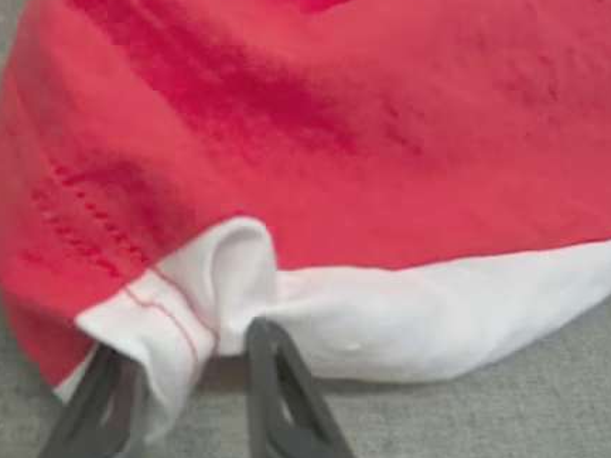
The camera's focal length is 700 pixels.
Which is further into the scene, the garment @ (372, 74) or point (478, 101)? point (478, 101)
Estimate how far from the lens point (487, 403) is. Answer in millimeters. Leave out the unit. 170
Measured from the camera, is point (17, 239) farther than point (601, 198)? No
Point (344, 190) is how far from the camera in millimeters? Leave out the unit. 151
Which has the larger depth value, point (147, 310) or point (548, 159)? point (548, 159)
Quick check: how far is point (147, 310) from the garment @ (372, 74) in millimeters? Leave out the unit. 83
